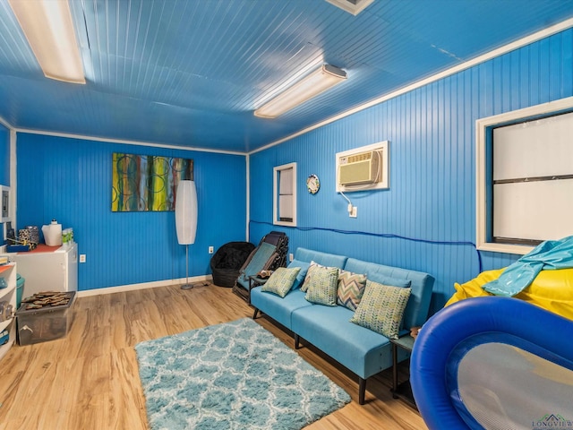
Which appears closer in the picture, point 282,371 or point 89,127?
point 282,371

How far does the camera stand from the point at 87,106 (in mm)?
2982

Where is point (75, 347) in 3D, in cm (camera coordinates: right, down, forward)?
(-209, 131, 275)

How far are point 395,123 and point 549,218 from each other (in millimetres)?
1426

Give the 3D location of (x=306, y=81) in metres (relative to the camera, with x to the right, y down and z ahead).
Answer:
(0.17, -1.13, 2.35)

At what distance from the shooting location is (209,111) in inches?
126

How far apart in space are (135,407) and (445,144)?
304 centimetres

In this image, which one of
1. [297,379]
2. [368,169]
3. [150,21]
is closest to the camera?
[150,21]

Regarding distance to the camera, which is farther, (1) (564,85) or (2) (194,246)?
(2) (194,246)

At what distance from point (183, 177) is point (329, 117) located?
2859 millimetres

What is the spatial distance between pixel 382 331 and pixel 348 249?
1.23m

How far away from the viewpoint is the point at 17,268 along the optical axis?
3086 mm

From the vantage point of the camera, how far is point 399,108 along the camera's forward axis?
2.63 meters

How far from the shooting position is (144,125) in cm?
372

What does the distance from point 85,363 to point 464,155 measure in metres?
3.64

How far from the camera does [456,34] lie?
1.75m

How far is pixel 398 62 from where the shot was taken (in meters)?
2.10

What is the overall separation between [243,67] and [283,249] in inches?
107

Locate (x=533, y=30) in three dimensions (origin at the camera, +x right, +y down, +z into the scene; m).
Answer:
(1.52, -1.14, 1.71)

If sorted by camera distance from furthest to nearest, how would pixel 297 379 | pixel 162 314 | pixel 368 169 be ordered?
pixel 162 314 > pixel 368 169 > pixel 297 379

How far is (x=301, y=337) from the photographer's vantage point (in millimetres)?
2658

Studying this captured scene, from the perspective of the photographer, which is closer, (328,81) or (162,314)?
(328,81)

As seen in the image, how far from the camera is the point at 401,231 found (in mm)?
2654
